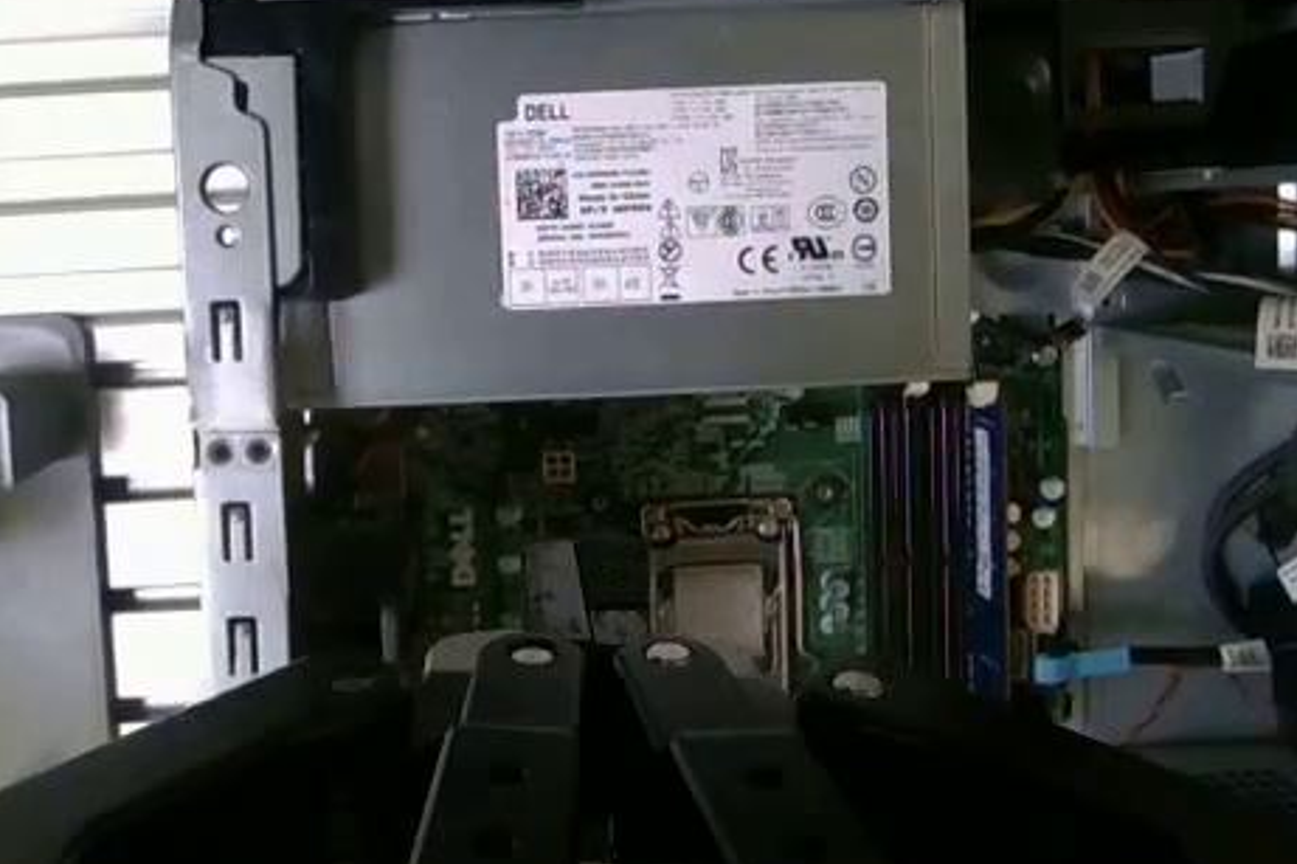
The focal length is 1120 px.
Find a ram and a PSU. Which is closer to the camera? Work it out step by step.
Ram: pixel (988, 555), depth: about 34.5 cm
PSU: pixel (634, 204), depth: about 22.2 cm
Depths: 22.2 < 34.5
Closer: PSU
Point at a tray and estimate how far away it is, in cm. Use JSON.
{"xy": [29, 699], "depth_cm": 38.0}
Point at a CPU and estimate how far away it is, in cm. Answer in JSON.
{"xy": [718, 589], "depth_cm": 36.7}
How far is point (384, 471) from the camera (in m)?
0.342
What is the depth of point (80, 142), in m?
0.374
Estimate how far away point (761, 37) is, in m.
0.220
